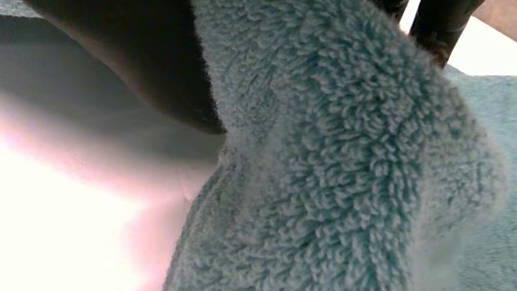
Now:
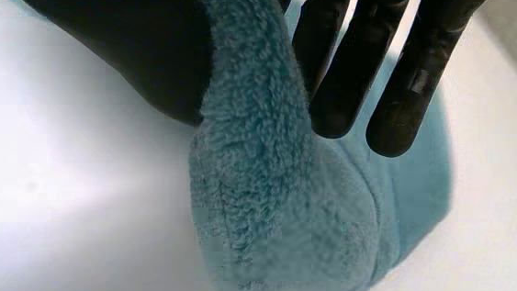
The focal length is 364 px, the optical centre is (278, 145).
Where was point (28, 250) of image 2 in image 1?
out of view
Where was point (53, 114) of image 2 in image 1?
[3, 232]
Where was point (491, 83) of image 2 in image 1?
out of view
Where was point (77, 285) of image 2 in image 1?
out of view
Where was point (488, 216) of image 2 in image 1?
out of view
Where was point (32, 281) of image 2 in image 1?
out of view
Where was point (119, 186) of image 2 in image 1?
out of view
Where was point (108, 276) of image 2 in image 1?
out of view
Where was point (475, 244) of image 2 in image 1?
out of view
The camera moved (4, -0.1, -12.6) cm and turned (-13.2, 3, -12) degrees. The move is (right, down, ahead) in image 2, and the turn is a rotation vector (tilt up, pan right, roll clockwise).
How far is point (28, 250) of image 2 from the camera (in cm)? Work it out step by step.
In image 1: out of view, so can't triangulate
Depth by eye ≈ 26.0 cm
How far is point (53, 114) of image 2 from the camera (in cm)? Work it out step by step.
In image 1: (3, 232)
Lens distortion: small
With the camera's turn undone = (3, 232) rotated by (13.2, -3, 12) degrees = (-29, 87)
Disparity in x = -29 - 53 = -82 px
Pixels from centre = -29 - 278 = -307 px
Depth = (focal length · move right - pixels from centre · move ahead) / disparity = (364 · 4 - (-307) · (-12.6)) / (-82) = (1456 - 3868.2) / (-82) = -2412.2 / (-82) = 29.4 cm
